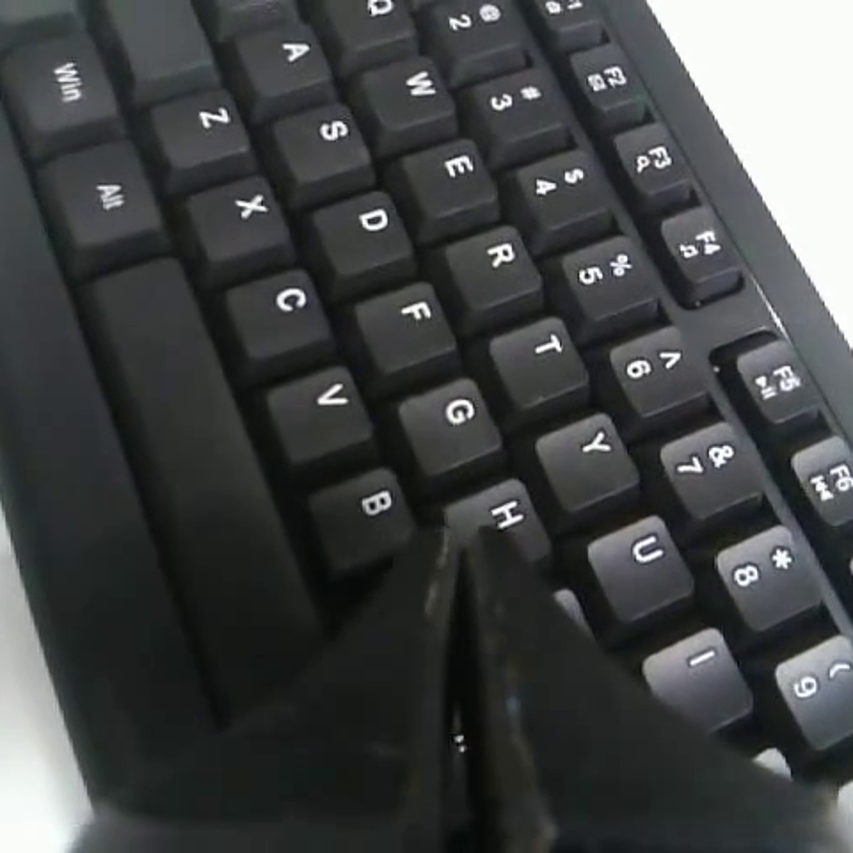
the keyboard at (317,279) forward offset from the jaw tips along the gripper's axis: 4.7 cm
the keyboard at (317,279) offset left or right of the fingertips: left by 2.4 cm
